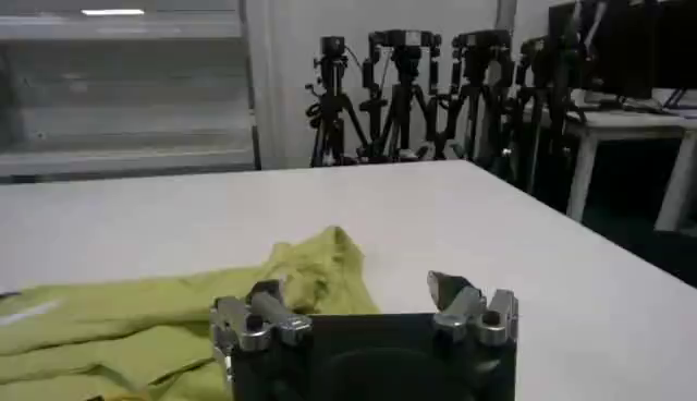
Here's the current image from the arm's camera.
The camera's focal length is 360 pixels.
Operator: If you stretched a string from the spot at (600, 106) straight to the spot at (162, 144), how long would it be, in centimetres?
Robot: About 182 cm
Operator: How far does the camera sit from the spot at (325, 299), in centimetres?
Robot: About 30 cm
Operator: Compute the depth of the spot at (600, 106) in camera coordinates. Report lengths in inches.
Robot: About 63 in
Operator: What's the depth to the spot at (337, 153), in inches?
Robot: About 46 in
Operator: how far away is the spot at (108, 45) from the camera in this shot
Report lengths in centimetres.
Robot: About 129 cm
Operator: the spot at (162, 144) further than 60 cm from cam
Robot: Yes
